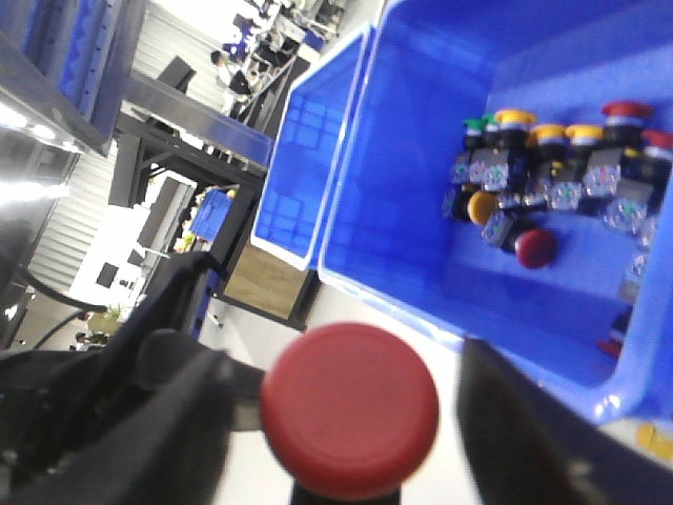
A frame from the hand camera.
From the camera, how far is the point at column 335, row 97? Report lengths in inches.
37.2
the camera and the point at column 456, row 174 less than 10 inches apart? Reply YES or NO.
NO
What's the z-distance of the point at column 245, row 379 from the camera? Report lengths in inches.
6.6
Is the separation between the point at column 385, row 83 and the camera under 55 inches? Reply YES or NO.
YES
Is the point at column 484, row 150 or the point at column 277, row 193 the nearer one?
point at column 484, row 150
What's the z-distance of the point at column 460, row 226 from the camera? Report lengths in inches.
24.8
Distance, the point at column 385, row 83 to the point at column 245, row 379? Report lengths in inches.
19.5
